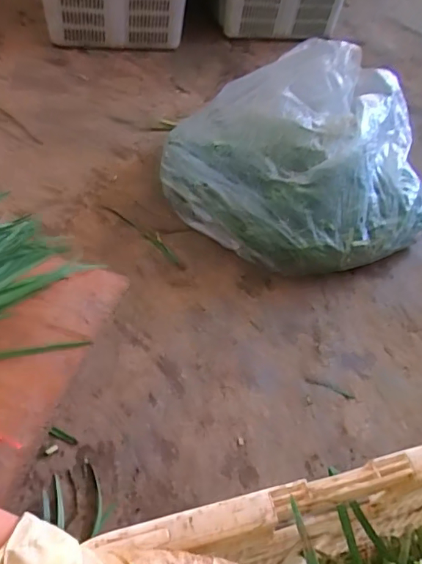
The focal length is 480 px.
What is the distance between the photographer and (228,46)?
144.0 centimetres

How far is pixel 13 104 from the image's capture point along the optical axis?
117.0cm

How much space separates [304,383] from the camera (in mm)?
791

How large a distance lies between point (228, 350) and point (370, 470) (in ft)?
1.510

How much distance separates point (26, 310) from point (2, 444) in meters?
0.163

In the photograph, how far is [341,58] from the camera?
2.830ft

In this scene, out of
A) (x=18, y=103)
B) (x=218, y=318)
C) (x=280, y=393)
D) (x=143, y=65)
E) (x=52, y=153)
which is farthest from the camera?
(x=143, y=65)

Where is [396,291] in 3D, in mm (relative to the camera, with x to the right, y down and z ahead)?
(353, 18, 929)

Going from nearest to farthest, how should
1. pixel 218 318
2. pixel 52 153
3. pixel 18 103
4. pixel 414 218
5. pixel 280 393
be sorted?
pixel 280 393 → pixel 218 318 → pixel 414 218 → pixel 52 153 → pixel 18 103

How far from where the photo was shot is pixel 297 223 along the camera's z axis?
2.850 ft

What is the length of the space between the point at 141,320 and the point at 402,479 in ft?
1.859

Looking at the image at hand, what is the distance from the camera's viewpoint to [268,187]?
0.856 metres

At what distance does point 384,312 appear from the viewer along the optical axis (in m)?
0.884

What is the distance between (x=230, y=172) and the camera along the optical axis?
0.929 metres

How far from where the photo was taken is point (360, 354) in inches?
33.30

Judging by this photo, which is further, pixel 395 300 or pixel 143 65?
pixel 143 65

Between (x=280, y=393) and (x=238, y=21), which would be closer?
(x=280, y=393)

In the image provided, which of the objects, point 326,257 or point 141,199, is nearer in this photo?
point 326,257

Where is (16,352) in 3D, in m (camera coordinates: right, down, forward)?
(-0.209, 0.075, 0.513)

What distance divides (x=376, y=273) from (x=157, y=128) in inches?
24.28

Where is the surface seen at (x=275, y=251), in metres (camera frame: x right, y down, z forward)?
(0.117, -0.056, 0.888)

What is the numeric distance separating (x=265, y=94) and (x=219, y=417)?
593 mm

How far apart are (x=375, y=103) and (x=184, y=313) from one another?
1.659ft
